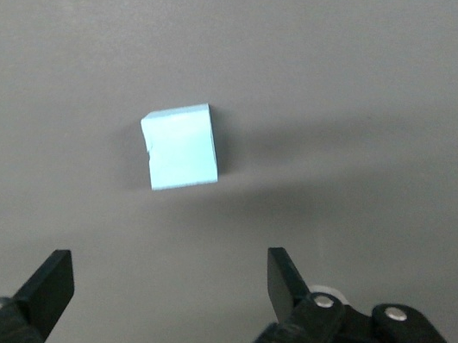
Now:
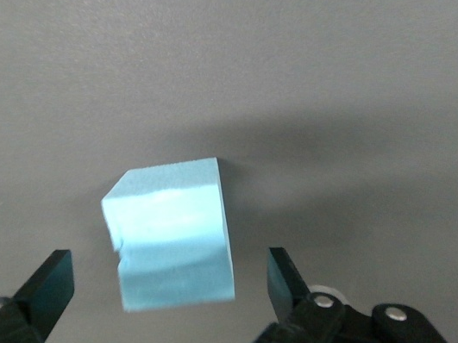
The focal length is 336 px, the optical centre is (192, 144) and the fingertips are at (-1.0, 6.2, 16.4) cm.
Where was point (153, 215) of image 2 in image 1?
[170, 129]
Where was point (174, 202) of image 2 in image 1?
[183, 122]
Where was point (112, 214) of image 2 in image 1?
[146, 127]
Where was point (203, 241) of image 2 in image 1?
[199, 145]
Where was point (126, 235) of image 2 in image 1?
[154, 142]
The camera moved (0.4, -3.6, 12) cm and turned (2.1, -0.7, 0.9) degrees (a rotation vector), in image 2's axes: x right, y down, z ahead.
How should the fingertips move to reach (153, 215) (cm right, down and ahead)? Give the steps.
In image 1: (170, 129)
Lens distortion: small
Without the rotation = (170, 129) rotated by (-2.1, 0.7, -0.9) degrees = (174, 142)
Disparity in y = 142 − 215 = -73 px
Pixels from centre = 142 − 144 = -2 px
Depth = (focal length × move down − pixels from centre × move ahead) ÷ disparity = (336 × (-3.6) − (-2) × 12) ÷ (-73) = (-1209.6 − (-24)) ÷ (-73) = -1185.6 ÷ (-73) = 16.2 cm
Right of the camera = (x − centre x) × depth ÷ focal length = (153 − 192) × 16.2 ÷ 336 = -1.9 cm
Down from the camera = (y − centre y) × depth ÷ focal length = (215 − 144) × 16.2 ÷ 336 = 3.4 cm
From the fingertips = (right, down, depth) − fingertips = (-1.9, 3.4, 16.2) − (-1.0, 6.2, 16.4) = (-0.9, -2.8, -0.2) cm
Would the fingertips close on that exact spot? no
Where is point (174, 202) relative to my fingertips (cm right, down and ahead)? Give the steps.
In image 1: (183, 122)
Lens distortion: small
Without the rotation = (183, 122) rotated by (-2.1, 0.7, -0.9) degrees = (187, 134)
Disparity in y = 134 − 202 = -68 px
Pixels from centre = 134 − 144 = -10 px
Depth = (focal length × move down − pixels from centre × move ahead) ÷ disparity = (336 × (-3.6) − (-10) × 12) ÷ (-68) = (-1209.6 − (-120)) ÷ (-68) = -1089.6 ÷ (-68) = 16.0 cm
Right of the camera = (x − centre x) × depth ÷ focal length = (174 − 192) × 16.0 ÷ 336 = -0.9 cm
Down from the camera = (y − centre y) × depth ÷ focal length = (202 − 144) × 16.0 ÷ 336 = 2.8 cm
From the fingertips = (right, down, depth) − fingertips = (-0.9, 2.8, 16.0) − (-1.0, 6.2, 16.4) = (0.1, -3.4, -0.4) cm
Would the fingertips close on that exact spot? no
